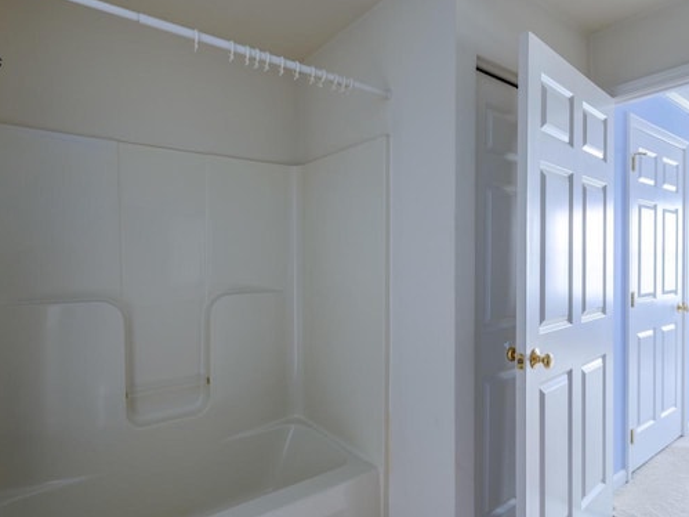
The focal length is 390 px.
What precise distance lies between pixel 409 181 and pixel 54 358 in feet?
5.49

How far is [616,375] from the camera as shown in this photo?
2263 mm

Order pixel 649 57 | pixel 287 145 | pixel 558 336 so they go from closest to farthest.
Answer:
pixel 558 336
pixel 649 57
pixel 287 145

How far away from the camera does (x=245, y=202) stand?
2220 mm

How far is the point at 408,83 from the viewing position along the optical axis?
164 cm

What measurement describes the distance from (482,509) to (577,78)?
181cm

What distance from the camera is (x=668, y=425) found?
8.77 ft

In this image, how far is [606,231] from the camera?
1.78 m

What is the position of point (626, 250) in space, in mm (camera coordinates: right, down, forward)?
(1654, -45, 2276)

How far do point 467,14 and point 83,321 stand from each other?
201 cm

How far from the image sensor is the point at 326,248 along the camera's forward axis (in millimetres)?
2156

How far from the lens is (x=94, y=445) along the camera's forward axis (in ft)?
5.78

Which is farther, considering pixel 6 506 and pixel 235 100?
pixel 235 100

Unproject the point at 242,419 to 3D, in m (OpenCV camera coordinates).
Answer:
(-0.57, 0.89, 2.18)

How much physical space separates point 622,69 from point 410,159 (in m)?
1.24

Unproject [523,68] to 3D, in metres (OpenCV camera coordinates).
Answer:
(0.61, -0.65, 1.33)

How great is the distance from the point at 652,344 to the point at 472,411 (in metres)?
1.78

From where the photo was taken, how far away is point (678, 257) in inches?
108

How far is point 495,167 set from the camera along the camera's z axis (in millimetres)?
1682

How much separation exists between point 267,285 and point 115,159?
0.99 metres

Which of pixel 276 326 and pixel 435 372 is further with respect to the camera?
pixel 276 326

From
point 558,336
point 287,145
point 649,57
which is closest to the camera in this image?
point 558,336
